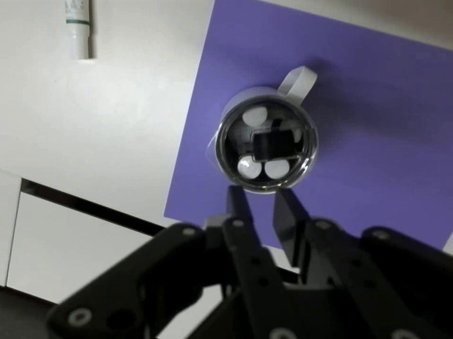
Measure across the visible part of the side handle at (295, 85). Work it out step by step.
Physical size ~ 2.8 cm
Edge pixels: (289, 96), (308, 68)
Size in the image = sqrt((308 - 289)**2 + (96 - 68)**2) = 34 px
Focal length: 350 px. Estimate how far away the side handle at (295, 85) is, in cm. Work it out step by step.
Distance = focal length * physical size / size in the image = 350 * 2.8 / 34 = 28.8 cm
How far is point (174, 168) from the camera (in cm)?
40.8
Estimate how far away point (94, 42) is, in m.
0.372
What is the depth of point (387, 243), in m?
0.115
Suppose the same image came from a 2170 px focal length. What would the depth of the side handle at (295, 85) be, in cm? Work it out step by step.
Distance = focal length * physical size / size in the image = 2170 * 2.8 / 34 = 178.7 cm
